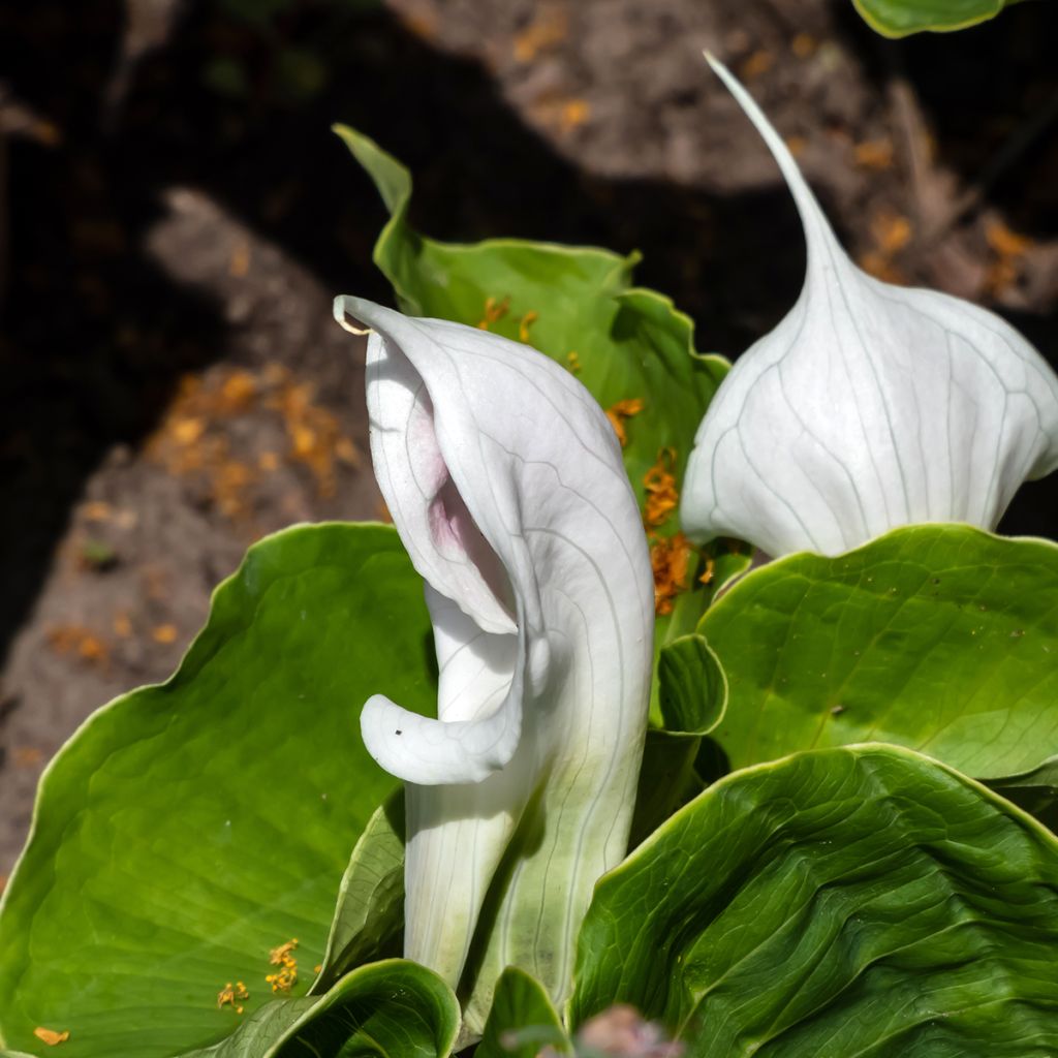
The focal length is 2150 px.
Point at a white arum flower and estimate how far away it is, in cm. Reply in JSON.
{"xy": [509, 642], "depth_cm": 33.1}
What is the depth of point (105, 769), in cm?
37.7
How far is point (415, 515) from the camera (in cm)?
31.8
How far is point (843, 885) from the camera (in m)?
0.344
